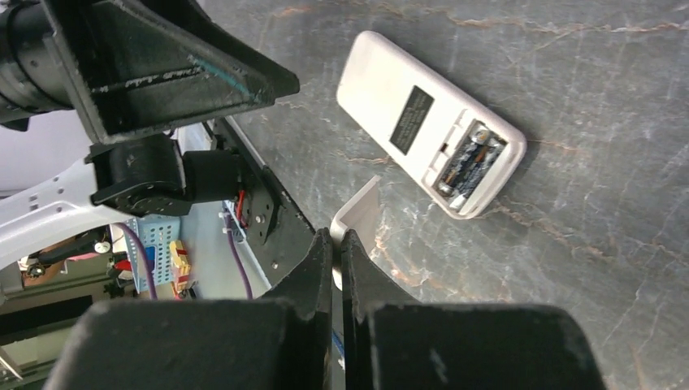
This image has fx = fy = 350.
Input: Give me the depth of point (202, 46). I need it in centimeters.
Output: ~16.2 cm.
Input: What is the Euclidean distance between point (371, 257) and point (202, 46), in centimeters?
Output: ~17.9 cm.
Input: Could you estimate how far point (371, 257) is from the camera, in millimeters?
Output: ~267 mm.
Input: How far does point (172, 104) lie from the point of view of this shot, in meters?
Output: ~0.170 m.
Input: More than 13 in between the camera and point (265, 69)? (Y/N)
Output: N.
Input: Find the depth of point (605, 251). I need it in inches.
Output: ~5.8 in.
